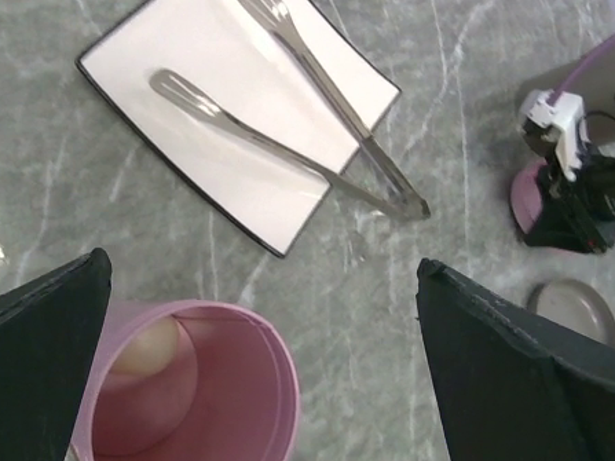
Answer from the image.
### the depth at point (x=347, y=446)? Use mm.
471 mm

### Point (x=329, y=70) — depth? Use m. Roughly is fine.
0.49 m

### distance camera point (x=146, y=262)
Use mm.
399 mm

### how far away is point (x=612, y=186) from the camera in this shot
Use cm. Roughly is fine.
48 cm

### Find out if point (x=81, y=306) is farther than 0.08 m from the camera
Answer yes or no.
yes

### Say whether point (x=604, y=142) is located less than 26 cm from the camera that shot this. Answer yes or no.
no

